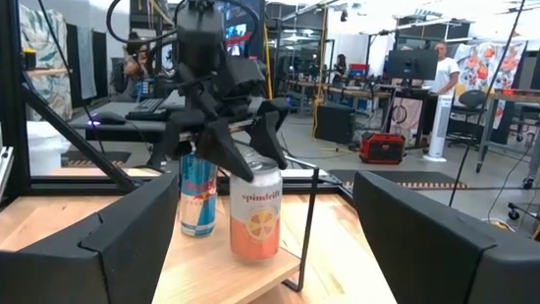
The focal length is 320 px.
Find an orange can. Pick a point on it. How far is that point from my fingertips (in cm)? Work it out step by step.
Where the fingertips would meet: at (270, 183), depth ≈ 10.9 cm
Orange can: at (255, 196), depth ≈ 38.1 cm
Ahead = object depth - fingertip depth = 38.1 - 10.9 = 27.2 cm
Right of the fingertips ≈ 0.9 cm
Down from the fingertips ≈ 6.1 cm
Distance = sqrt(ahead^2 + right^2 + down^2) = sqrt(27.2^2 + 0.9^2 + 6.1^2) = 27.9 cm
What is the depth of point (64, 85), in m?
3.844
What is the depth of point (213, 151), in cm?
38.7
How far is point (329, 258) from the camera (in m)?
0.522
